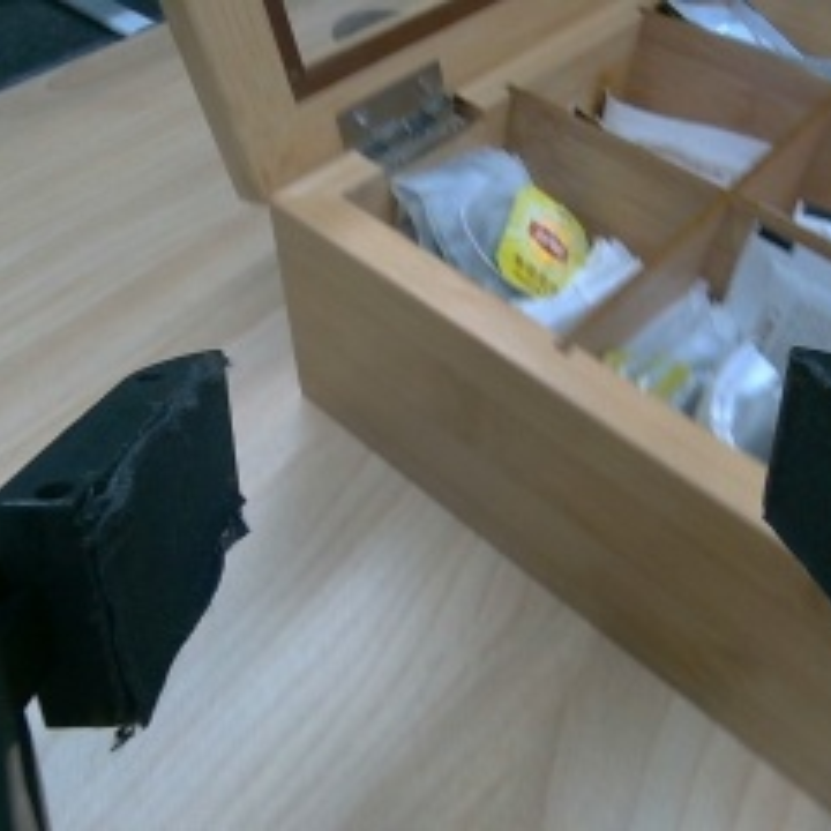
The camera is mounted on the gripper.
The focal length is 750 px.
I'm curious how wide the hinge is.

0.019m

need distance the hinge at pixel [399, 122] to the box at pixel [579, 472]

0.107m

The hinge or the box, farther from camera?

The hinge

